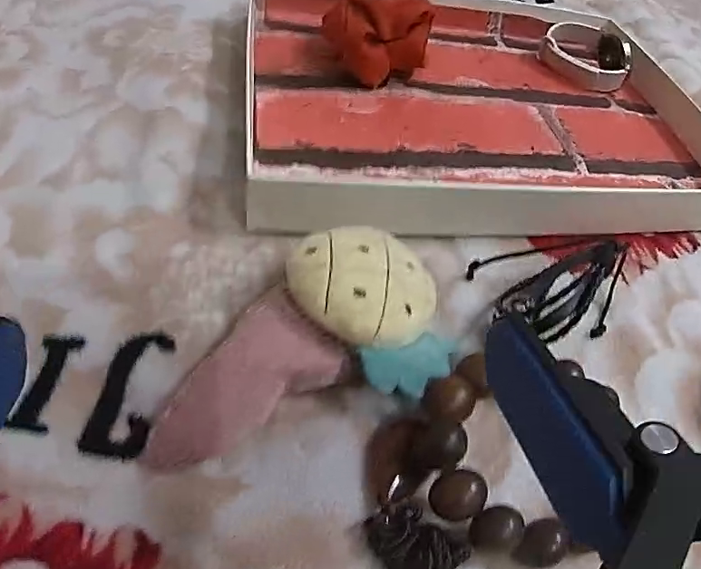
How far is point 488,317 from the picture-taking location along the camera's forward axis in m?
0.25

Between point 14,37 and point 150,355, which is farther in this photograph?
point 14,37

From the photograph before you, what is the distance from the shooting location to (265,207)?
244mm

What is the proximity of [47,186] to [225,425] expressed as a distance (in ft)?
0.53

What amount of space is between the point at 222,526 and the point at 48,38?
0.37 metres

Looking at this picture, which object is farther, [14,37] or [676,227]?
[14,37]

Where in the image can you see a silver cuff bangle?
(584,55)

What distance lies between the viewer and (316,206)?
0.808ft

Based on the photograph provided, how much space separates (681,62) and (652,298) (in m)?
0.33

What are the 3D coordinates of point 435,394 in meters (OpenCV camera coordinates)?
(0.032, 0.041, 0.202)

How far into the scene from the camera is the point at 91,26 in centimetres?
36.4

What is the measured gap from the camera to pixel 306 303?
0.20 metres

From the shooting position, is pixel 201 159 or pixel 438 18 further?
pixel 438 18

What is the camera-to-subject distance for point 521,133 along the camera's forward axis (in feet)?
1.12

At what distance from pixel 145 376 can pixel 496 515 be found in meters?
0.14

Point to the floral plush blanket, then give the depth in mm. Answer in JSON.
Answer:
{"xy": [35, 150], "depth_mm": 270}

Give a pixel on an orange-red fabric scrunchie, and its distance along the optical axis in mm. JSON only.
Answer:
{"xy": [375, 33], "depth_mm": 326}

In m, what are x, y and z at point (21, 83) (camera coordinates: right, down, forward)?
(-0.217, -0.127, 0.307)

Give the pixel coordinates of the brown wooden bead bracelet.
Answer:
[452, 481]

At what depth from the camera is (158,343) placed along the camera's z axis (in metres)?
0.21

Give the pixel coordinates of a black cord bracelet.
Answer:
(552, 286)

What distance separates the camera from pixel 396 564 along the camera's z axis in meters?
0.17
